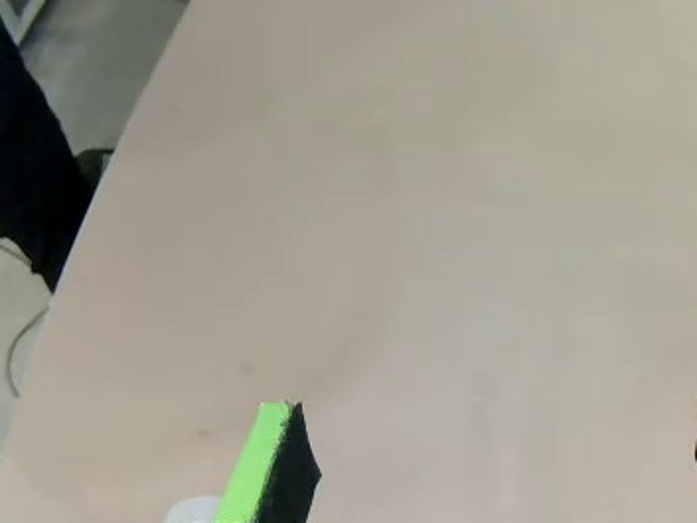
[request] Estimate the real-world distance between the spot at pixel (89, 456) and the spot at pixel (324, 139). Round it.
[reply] 33 centimeters
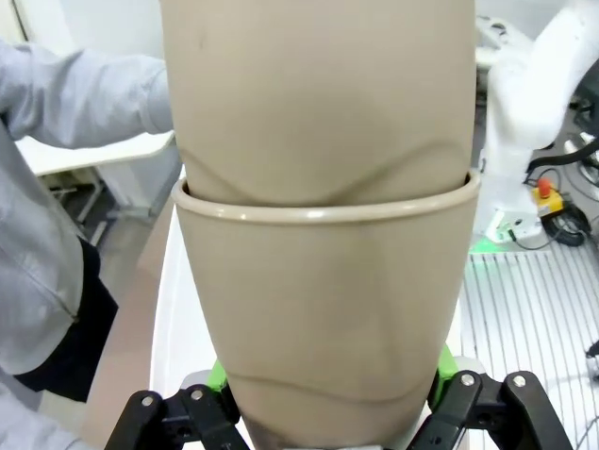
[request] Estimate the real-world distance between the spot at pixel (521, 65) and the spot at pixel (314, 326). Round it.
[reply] 64 centimeters
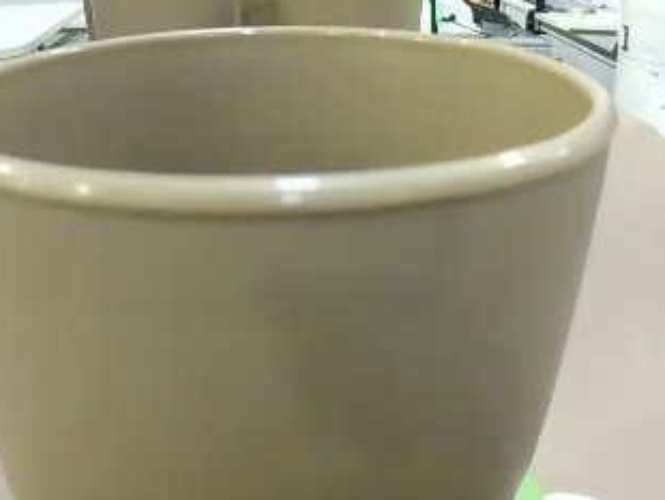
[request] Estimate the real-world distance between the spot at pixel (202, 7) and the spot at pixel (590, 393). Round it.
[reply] 28 centimeters
